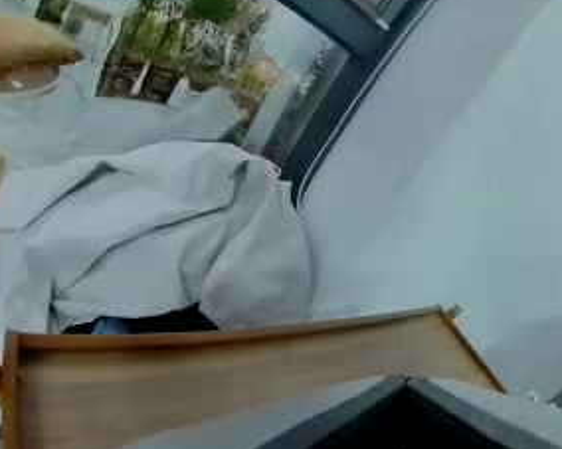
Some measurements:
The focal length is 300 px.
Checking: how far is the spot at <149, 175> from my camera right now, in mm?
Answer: 590 mm
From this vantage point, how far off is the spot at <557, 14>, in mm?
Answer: 310 mm
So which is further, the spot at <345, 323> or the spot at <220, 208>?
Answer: the spot at <220, 208>
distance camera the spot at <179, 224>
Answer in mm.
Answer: 550 mm
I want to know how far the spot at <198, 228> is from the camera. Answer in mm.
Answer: 546 mm
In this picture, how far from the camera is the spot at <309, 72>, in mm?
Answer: 787 mm
